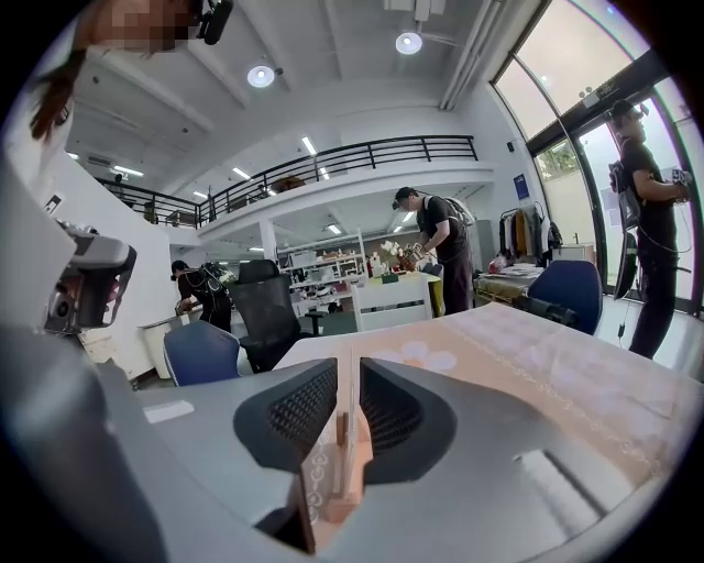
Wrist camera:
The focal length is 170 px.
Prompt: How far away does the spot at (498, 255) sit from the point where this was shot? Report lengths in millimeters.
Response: 2614

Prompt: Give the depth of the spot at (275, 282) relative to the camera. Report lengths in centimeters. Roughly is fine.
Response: 136

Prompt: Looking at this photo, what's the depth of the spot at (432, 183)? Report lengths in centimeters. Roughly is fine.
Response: 293

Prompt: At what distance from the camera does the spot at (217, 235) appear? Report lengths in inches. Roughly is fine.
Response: 142

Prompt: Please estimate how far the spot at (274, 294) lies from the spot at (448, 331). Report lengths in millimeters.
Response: 1306

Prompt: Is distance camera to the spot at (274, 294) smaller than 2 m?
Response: yes

